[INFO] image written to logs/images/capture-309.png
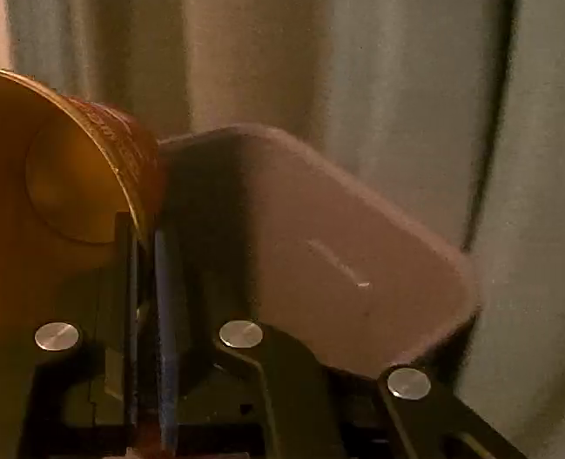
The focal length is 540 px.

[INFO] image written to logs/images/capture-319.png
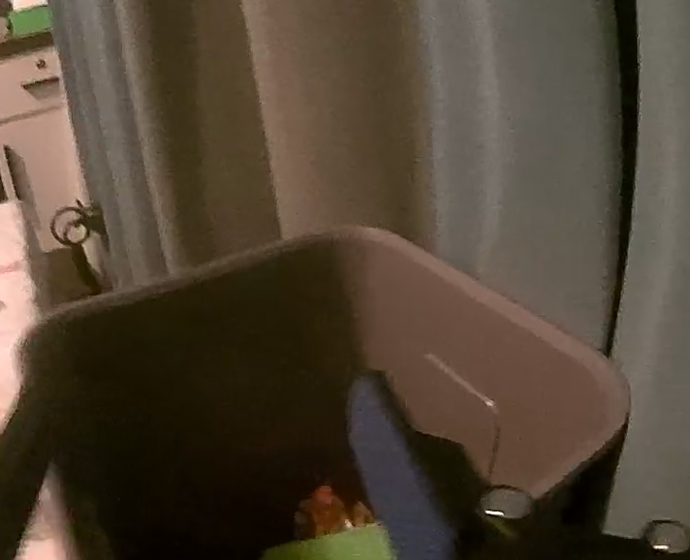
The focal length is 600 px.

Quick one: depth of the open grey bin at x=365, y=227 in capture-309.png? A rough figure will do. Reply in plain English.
I'd estimate 331 millimeters.

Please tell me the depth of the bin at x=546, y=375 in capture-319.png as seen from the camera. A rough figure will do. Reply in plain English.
275 millimeters, roughly.

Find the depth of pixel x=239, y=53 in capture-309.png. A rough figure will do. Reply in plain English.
Roughly 378 millimeters.

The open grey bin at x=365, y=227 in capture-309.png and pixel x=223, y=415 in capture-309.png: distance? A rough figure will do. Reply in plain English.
Estimated: 265 millimeters.

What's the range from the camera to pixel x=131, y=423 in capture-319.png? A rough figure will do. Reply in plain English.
Pixel x=131, y=423 in capture-319.png sits about 344 millimeters away.

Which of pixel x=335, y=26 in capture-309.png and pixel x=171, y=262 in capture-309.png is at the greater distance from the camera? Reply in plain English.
The more distant is pixel x=335, y=26 in capture-309.png.

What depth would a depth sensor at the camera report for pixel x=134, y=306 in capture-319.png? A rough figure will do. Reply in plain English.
Maybe 329 millimeters.

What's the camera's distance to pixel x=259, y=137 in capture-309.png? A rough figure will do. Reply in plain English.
Its depth is about 386 millimeters.

